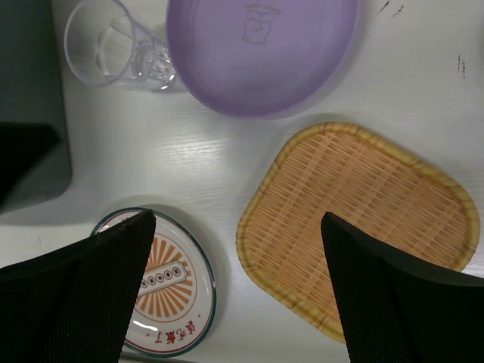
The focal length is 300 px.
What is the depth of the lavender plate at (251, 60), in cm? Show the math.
True size: about 18.0 cm
Opposite edges: (172, 58), (342, 58)
Size in pixels = 342 - 172 = 170 px
Depth = focal length * true size / size in pixels = 300 * 18.0 / 170 = 31.8 cm
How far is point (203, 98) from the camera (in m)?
0.322
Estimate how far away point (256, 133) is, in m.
0.329
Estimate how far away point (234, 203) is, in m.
0.347
